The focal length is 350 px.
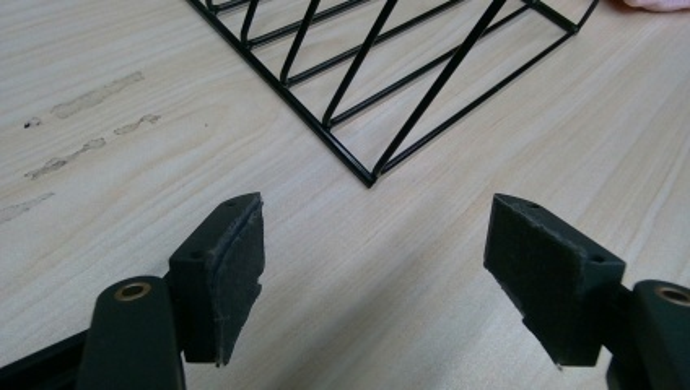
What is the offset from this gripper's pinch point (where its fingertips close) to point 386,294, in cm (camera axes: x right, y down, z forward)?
(0.6, 3.0, 2.0)

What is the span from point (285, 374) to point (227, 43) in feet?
0.52

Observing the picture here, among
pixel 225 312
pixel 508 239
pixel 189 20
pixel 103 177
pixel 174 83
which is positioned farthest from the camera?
pixel 189 20

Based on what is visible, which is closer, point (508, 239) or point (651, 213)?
point (508, 239)

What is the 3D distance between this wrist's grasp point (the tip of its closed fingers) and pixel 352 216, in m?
0.03

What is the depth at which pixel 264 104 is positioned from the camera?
0.545ft

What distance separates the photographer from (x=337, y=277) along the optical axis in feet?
0.44

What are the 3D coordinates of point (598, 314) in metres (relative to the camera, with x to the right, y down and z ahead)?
(0.049, 0.023, 0.068)

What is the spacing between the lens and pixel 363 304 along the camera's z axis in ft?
0.43

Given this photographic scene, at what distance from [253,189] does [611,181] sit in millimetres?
175

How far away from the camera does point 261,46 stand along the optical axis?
184 mm

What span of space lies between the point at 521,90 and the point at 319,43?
0.12m

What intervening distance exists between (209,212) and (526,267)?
111mm

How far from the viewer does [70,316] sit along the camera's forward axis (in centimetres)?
11.4

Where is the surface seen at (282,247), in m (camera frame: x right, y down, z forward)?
(-0.024, 0.020, 0.136)

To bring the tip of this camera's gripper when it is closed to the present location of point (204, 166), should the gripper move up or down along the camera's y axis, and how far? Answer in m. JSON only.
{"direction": "up", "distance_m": 0.019}

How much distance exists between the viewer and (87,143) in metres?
0.14

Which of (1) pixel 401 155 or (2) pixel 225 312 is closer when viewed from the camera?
(2) pixel 225 312

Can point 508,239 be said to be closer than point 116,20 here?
Yes

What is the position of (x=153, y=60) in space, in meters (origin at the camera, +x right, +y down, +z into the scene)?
(-0.092, -0.065, 0.169)

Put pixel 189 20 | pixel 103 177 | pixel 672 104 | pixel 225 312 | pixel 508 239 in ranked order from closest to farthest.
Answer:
pixel 225 312 → pixel 508 239 → pixel 103 177 → pixel 189 20 → pixel 672 104

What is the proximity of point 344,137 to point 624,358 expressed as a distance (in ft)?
0.42

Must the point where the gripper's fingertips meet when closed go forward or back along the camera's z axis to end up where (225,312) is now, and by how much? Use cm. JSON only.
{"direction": "back", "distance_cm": 4.4}

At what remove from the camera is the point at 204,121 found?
157 millimetres

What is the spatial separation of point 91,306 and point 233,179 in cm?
6.5

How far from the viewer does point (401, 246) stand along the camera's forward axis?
14.3cm

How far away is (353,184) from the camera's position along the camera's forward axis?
0.15m
